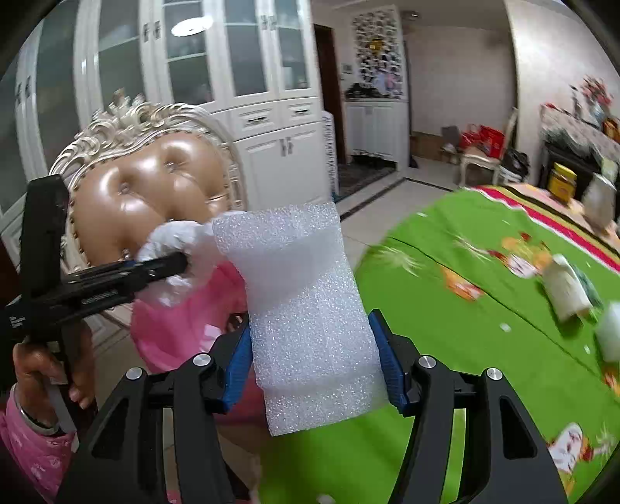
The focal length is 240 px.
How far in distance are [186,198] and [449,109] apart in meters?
3.984

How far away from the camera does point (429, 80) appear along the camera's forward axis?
2694mm

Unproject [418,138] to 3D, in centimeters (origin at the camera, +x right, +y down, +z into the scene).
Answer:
(175.3, -196.2, 333.2)

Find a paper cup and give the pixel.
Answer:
[566,291]

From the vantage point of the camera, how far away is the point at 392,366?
0.075 m

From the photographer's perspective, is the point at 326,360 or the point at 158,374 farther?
the point at 326,360

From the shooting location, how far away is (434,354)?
186mm

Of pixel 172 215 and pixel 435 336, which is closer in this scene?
pixel 435 336

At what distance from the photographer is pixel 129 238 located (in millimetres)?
374

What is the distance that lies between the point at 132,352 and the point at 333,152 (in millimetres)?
2269

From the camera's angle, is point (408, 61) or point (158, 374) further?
point (408, 61)

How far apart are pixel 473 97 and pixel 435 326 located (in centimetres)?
394.0

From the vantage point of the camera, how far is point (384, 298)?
0.825 ft

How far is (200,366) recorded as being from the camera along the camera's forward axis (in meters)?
0.068

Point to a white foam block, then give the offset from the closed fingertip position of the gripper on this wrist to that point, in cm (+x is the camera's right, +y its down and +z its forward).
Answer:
(302,302), offset (-0.5, -1.7, -2.9)

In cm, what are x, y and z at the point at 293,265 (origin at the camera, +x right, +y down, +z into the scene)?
(-0.8, 0.4, 10.4)

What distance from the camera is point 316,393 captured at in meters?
0.087

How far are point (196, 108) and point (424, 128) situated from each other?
3.945m

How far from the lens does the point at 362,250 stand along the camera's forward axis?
64.33 inches

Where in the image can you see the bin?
(186,326)

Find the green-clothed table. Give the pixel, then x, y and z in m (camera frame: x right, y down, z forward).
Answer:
[484, 330], at (0.179, 0.076, 0.192)
